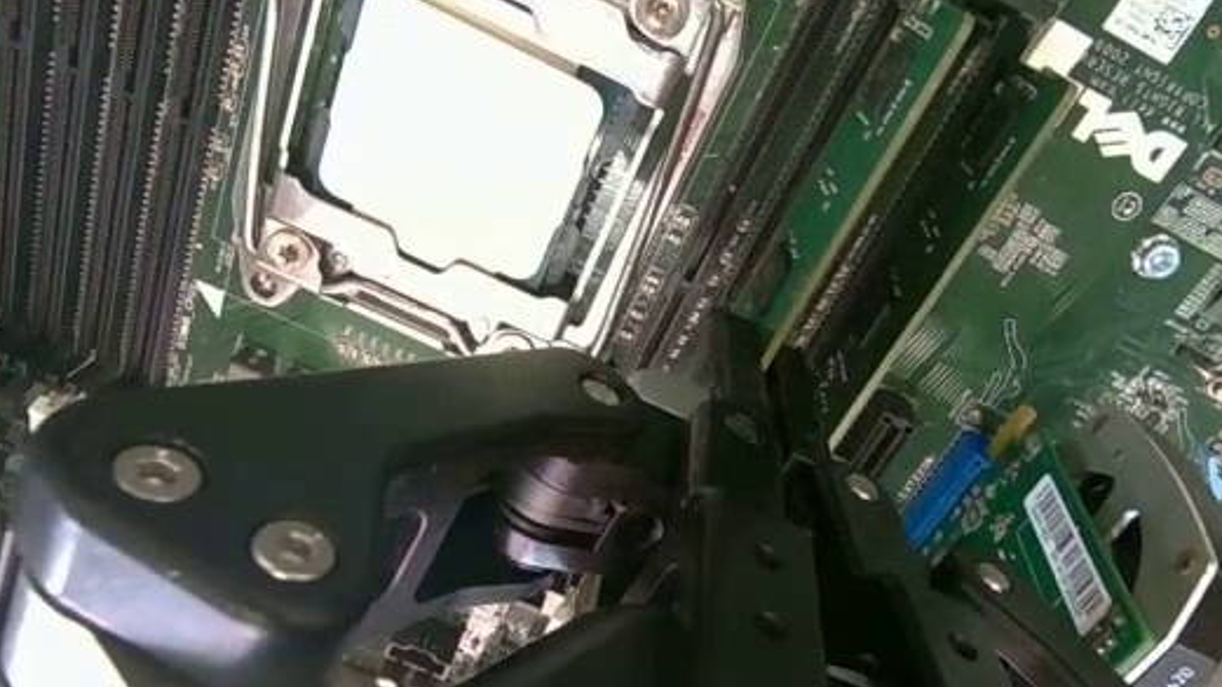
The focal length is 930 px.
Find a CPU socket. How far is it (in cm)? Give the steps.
Location: (510, 71)
Edges: (295, 54), (689, 159)
Span in pixels = sqrt((689 - 295)**2 + (159 - 54)**2) = 408 px
True span ~ 7.0 cm
Depth = focal length * true span / span in pixels = 930 * 7.0 / 408 = 16.0 cm
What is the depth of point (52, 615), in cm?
7.0
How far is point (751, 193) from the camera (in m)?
0.166
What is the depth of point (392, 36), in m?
0.153
